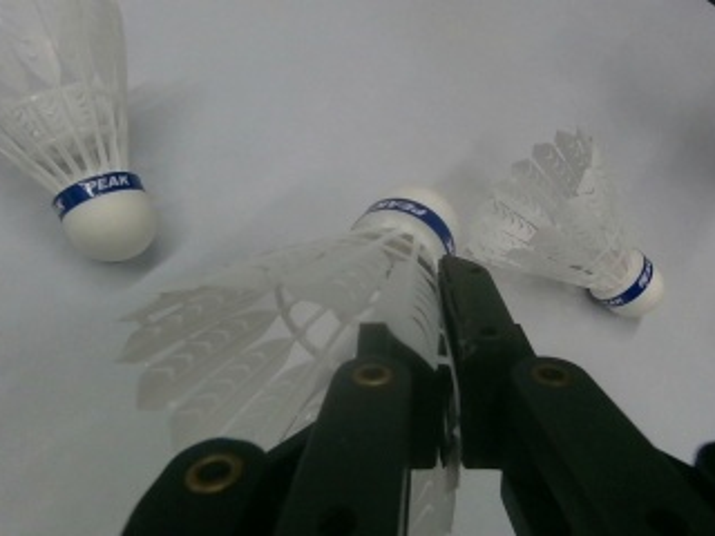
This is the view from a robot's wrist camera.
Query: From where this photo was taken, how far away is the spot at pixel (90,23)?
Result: 0.152 metres
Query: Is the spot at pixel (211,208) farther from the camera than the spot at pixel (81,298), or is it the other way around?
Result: the spot at pixel (211,208)
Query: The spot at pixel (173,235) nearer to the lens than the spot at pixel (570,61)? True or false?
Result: true
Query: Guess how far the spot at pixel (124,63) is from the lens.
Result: 0.168 metres
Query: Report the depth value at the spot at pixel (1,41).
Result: 0.139 metres
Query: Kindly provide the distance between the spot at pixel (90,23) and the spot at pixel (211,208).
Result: 0.067 metres
